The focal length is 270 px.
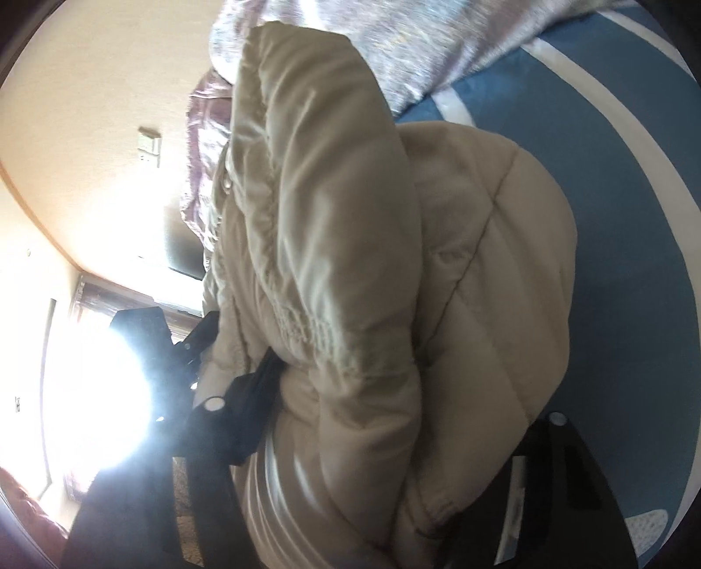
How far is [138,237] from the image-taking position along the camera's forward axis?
1.14 m

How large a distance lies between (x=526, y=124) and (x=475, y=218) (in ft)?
0.52

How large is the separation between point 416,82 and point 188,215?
0.76 metres

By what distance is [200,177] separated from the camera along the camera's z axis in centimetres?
58.0

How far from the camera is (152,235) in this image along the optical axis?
112.3 centimetres

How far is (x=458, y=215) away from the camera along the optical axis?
72 mm

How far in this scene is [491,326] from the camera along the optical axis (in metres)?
0.07

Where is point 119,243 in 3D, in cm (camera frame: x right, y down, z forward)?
(-136.9, -25.4, 115.1)

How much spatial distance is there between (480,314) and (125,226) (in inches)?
62.35

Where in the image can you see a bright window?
[110, 416]

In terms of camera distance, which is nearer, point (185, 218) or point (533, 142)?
point (533, 142)

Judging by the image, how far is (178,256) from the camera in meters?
1.23

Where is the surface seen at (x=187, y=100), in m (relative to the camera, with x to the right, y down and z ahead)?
(-0.382, -0.438, 0.436)

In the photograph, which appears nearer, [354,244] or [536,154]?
[354,244]

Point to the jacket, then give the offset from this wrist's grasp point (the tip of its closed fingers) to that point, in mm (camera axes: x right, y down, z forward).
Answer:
(351, 263), offset (-1, -41, -74)

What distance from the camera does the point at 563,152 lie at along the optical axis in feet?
0.38

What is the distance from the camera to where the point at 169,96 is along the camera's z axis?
41.2cm

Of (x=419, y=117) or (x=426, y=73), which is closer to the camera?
(x=426, y=73)
